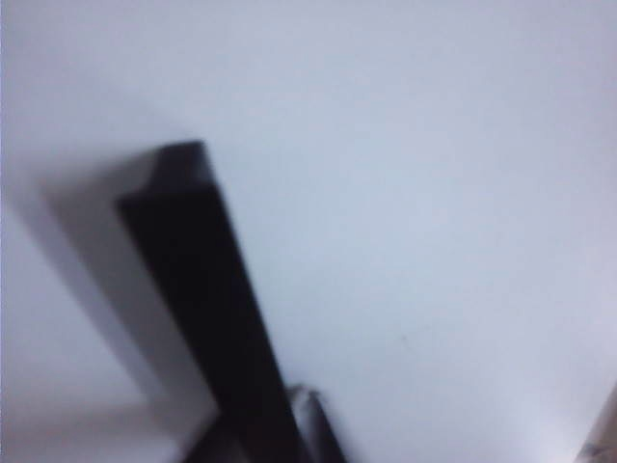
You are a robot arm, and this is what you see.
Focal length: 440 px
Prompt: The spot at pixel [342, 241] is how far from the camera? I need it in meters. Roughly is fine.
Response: Approx. 0.09 m.

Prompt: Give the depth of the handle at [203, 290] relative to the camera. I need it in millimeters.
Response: Approx. 65 mm.

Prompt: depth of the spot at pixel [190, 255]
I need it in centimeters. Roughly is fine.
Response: Approx. 6 cm.

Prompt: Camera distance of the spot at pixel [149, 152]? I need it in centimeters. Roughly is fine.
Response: Approx. 7 cm.

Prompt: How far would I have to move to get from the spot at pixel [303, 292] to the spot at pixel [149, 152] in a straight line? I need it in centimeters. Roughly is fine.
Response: Approx. 4 cm.

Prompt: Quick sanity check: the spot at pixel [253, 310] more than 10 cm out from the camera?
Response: Nope.

